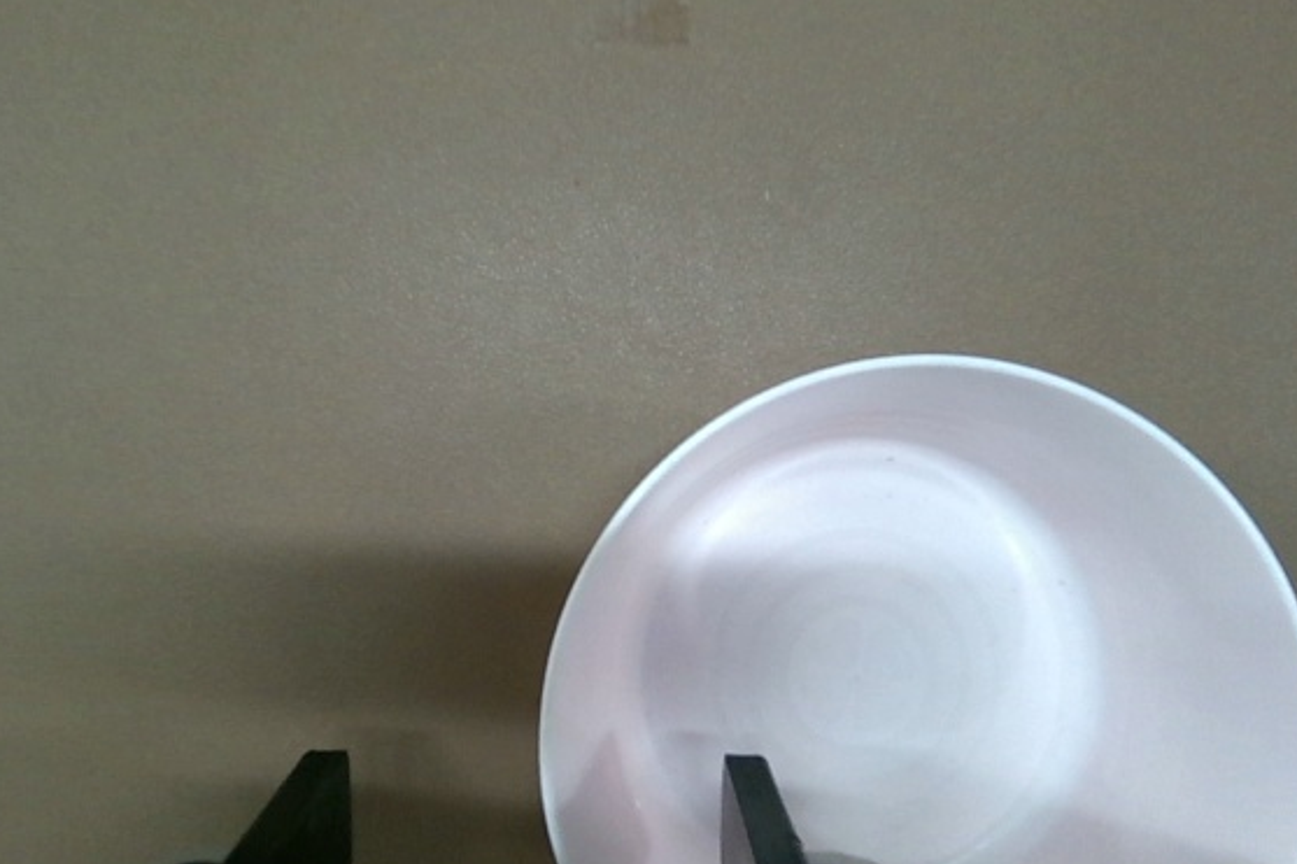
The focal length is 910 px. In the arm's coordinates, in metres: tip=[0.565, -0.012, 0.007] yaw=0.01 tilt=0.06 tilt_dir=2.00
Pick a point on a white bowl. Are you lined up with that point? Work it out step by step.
White bowl: at (1007, 641)
Spot straight below the gripper: (542, 761)
Offset right in the picture ≈ 0.090 m
Offset up in the picture ≈ 0.024 m
Picture right, in the arm's axes = (cos(yaw), sin(yaw)) = (cos(0.01), sin(0.01)) = (1.000, 0.010)
Picture up, in the arm's axes = (-sin(yaw), cos(yaw)) = (-0.010, 1.000)
Move = offset right · picture right + offset up · picture up = 0.090 · (1.000, 0.010) + 0.024 · (-0.010, 1.000) = (0.090, 0.025) m
New position = tip + move = (0.565, -0.012) + (0.090, 0.025) = (0.655, 0.013) m
Length of the move = √(0.090² + 0.025²) = 0.093 m
Lined up (within 0.02 m)? 0.093 ≥ 0.02, so no
